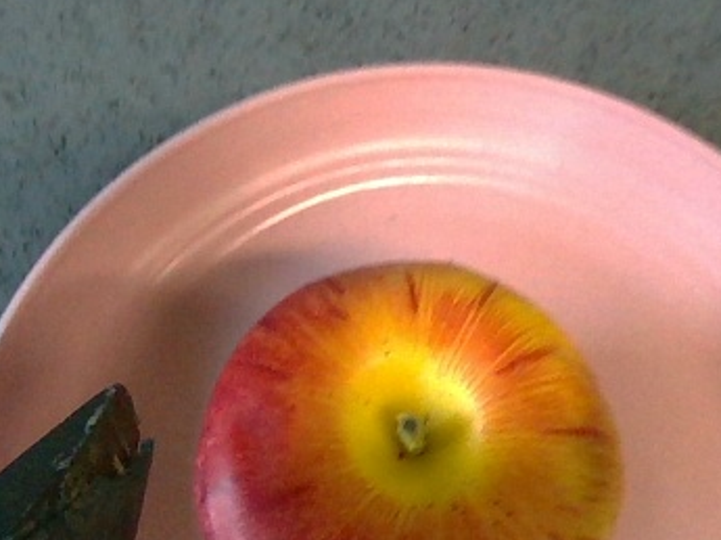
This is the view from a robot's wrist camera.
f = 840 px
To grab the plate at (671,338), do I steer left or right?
right
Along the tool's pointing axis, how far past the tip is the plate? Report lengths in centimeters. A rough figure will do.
8
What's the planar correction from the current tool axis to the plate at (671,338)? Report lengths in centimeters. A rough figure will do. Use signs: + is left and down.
(-6, 5)
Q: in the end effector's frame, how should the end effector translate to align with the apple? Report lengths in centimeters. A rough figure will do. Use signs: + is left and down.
(1, 2)
